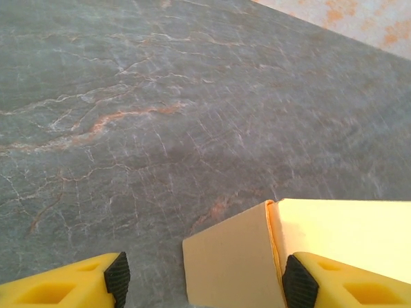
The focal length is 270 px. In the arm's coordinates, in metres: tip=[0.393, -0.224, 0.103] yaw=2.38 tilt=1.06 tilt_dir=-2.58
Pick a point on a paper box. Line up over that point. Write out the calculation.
Paper box: pixel (351, 235)
Where the gripper would land: (147, 296)
Error right in the image ≈ 0.058 m
Error up in the image ≈ 0.014 m
Image right, in the arm's axes = (cos(yaw), sin(yaw)) = (cos(2.38), sin(2.38)) = (-0.724, 0.690)
Image up, in the arm's axes = (-sin(yaw), cos(yaw)) = (-0.690, -0.724)
Move = error right * image right + error up * image up = 0.058 * (-0.724, 0.690) + 0.014 * (-0.690, -0.724) = (-0.052, 0.030) m
Target = tip + move = (0.393, -0.224) + (-0.052, 0.030) = (0.341, -0.194) m
Length of the move = sqrt((-0.052)^2 + 0.030^2) = 0.060 m
Lined up before moving (within 0.02 m)? 0.060 >= 0.02, so no
